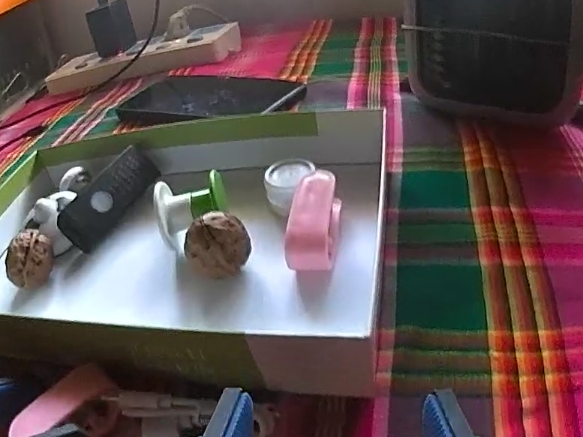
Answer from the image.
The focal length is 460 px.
### If the robot shifts sideways to the camera's right, does it go away from or toward the black remote?
Away from

### When pixel columns are numbered from the left, which object has the smaller column index, the walnut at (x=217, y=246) or the black remote?
The black remote

### If each object's y is its pixel distance from the top edge of the image, which is nearer zero, the walnut or the black remote?
The black remote

